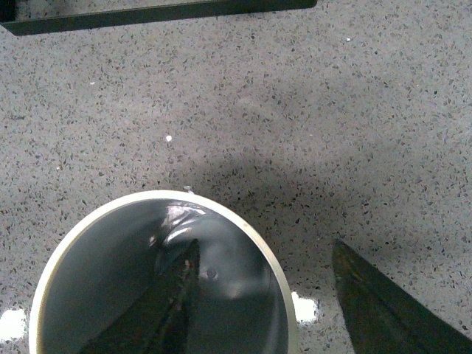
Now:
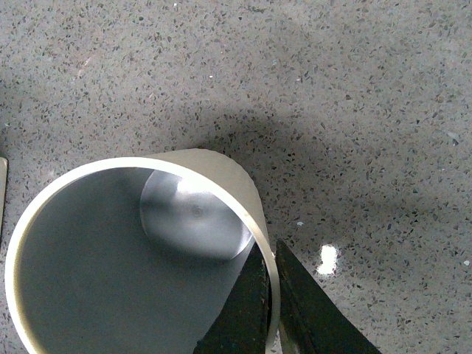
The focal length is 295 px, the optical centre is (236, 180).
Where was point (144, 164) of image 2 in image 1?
moved
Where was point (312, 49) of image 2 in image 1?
[64, 141]
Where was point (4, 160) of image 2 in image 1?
out of view
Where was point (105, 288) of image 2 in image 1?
out of view
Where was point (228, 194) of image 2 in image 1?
moved
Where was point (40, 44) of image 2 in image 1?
out of view
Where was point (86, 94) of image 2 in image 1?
out of view
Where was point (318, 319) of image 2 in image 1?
on the gripper
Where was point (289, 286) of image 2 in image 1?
on the gripper
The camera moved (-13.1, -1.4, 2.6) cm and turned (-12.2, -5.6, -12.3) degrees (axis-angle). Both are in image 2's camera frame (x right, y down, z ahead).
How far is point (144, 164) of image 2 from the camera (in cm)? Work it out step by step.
In image 1: it moved, so can't triangulate
Depth: about 7.4 cm
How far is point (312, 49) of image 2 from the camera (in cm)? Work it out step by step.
In image 1: (64, 141)
Lens distortion: small
Without the rotation = (64, 141) rotated by (12.2, 5.6, 12.3) degrees = (110, 44)
Parallax in x = 110 - 312 = -202 px
Pixels from centre = 110 - 236 = -126 px
Depth = (focal length * move right - pixels from centre * move ahead) / parallax = (295 * (-13.1) - (-126) * 2.6) / (-202) = (-3864.5 - (-327.6)) / (-202) = -3536.9 / (-202) = 17.5 cm
